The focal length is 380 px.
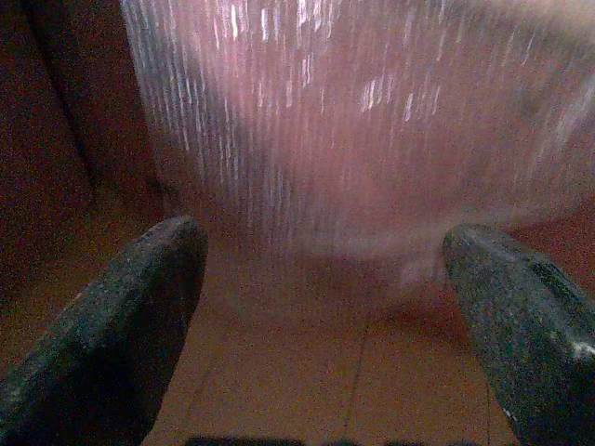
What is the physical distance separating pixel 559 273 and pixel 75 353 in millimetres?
88

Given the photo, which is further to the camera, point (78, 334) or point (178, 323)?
point (178, 323)

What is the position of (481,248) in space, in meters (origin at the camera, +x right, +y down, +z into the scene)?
(0.044, 0.008, 0.088)

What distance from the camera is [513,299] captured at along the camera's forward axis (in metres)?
0.072

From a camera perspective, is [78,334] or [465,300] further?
[465,300]

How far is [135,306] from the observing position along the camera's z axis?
6.4cm

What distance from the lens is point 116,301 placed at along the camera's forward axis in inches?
2.51

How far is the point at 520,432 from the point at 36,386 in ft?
0.276

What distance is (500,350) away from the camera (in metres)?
0.076

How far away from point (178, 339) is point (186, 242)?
22 millimetres

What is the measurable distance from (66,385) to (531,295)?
79 millimetres

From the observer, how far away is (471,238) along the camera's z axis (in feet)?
0.309

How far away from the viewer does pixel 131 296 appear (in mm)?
65

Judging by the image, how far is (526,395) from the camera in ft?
0.225

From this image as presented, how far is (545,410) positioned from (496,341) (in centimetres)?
1.5

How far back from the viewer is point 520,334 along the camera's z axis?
0.228 ft

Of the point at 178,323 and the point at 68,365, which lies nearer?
the point at 68,365

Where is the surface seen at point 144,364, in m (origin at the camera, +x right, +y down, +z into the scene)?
(-0.027, 0.027, 0.066)

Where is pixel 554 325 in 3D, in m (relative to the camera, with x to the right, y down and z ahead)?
(0.043, 0.018, 0.062)

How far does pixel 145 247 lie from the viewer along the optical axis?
0.079 m
